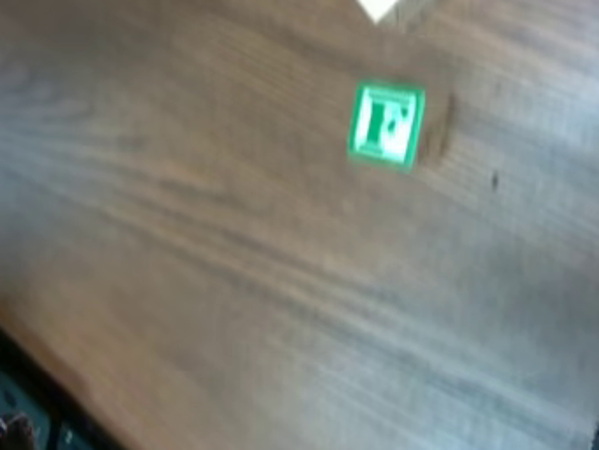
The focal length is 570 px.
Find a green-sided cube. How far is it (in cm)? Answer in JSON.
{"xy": [390, 104], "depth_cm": 22.1}
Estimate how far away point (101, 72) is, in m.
0.35
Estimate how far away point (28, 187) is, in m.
0.41
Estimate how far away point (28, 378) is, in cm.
43.1
